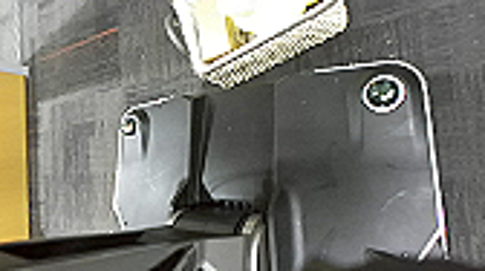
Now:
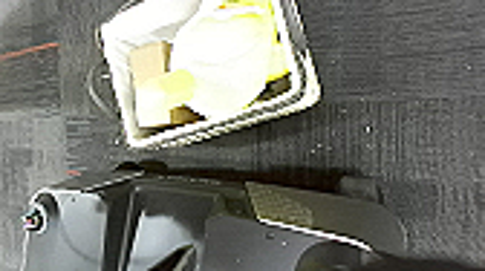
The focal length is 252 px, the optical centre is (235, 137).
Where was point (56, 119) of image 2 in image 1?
[116, 91]
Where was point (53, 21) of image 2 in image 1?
[113, 11]
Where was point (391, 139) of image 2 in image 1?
[409, 45]
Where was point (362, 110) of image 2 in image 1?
[383, 28]
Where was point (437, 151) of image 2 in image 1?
[447, 47]
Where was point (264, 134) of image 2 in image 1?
[302, 64]
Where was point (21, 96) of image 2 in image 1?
[84, 78]
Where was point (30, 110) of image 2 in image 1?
[92, 88]
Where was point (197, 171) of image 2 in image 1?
hidden
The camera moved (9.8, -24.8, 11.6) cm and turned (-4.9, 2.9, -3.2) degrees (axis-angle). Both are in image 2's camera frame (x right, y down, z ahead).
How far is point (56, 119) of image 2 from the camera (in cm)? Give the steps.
Same point in image 1: (116, 91)
Lens distortion: small
Without the rotation = (116, 91) rotated by (4.9, -2.9, 3.2) degrees = (101, 59)
Shift in y = 59 - 119 = -60 px
Pixels from centre = 59 - 137 = -78 px
Depth = (focal length * move down - pixels from centre * move ahead) / shift = (252 * (-24.8) - (-78) * 11.6) / (-60) = (-6249.6 - (-904.8)) / (-60) = -5344.8 / (-60) = 89.1 cm
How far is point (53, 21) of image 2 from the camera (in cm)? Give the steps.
Same point in image 1: (113, 11)
Lens distortion: small
Without the rotation = (113, 11) rotated by (4.9, -2.9, 3.2) degrees = (99, -29)
Shift in y = -29 - 21 = -50 px
Pixels from centre = -29 - 137 = -166 px
Depth = (focal length * move down - pixels from centre * move ahead) / shift = (252 * (-24.8) - (-166) * 11.6) / (-50) = (-6249.6 - (-1925.6)) / (-50) = -4324 / (-50) = 86.5 cm
